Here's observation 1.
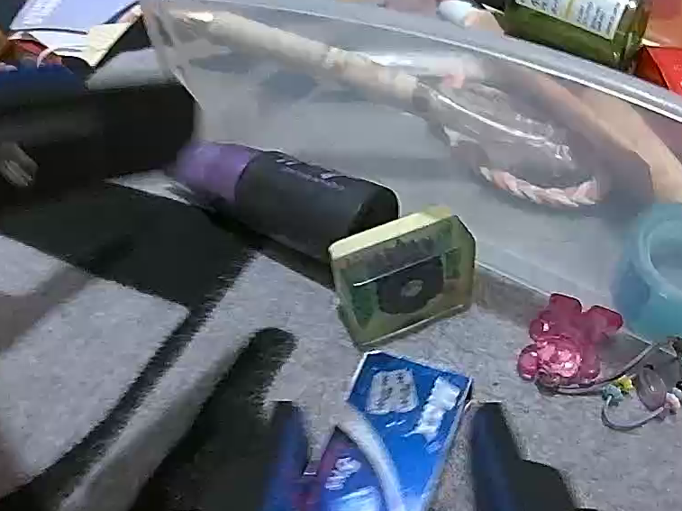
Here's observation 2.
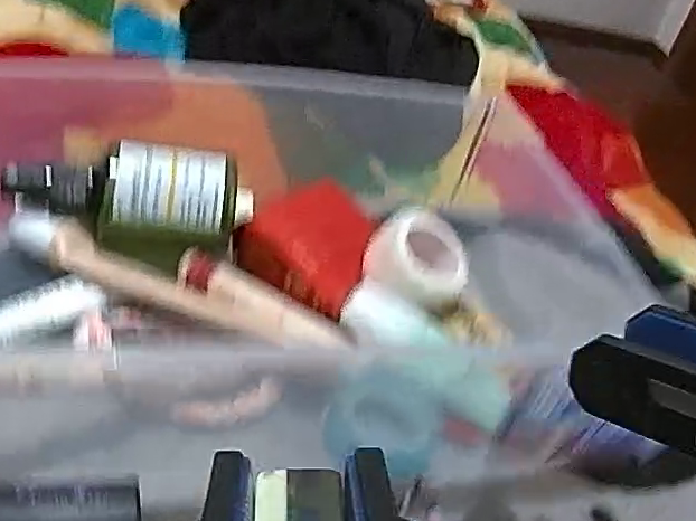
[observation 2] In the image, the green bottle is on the left.
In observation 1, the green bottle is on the right.
